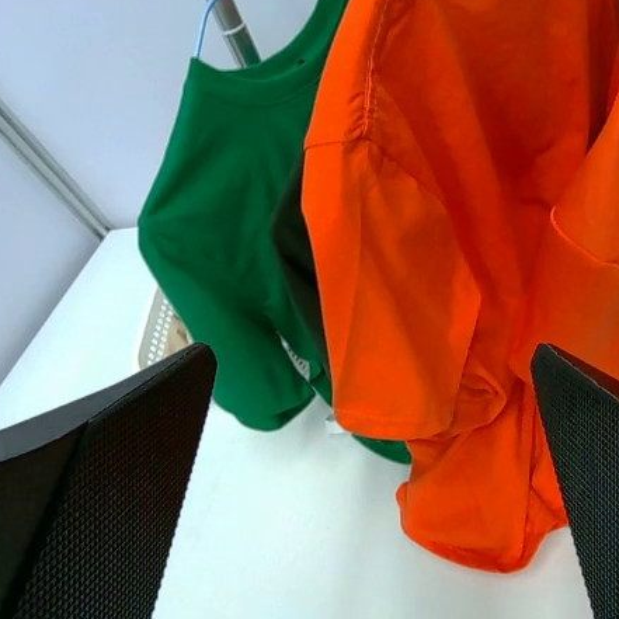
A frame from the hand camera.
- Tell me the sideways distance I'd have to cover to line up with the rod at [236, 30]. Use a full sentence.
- The side offset from the fingertips to the rod at [236, 30] works out to 11.2 centimetres to the left.
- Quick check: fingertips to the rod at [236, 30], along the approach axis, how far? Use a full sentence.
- In the pointing direction, the distance still to close between the jaws and the rod at [236, 30] is 35.4 centimetres.
